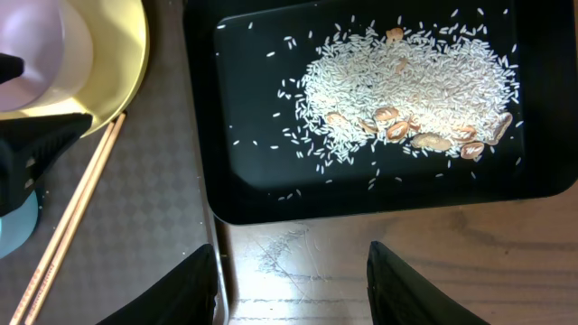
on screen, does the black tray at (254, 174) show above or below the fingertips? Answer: above
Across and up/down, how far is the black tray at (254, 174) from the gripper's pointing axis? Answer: left: 0.030 m, down: 0.050 m
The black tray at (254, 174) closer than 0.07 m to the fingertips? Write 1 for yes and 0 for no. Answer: 0
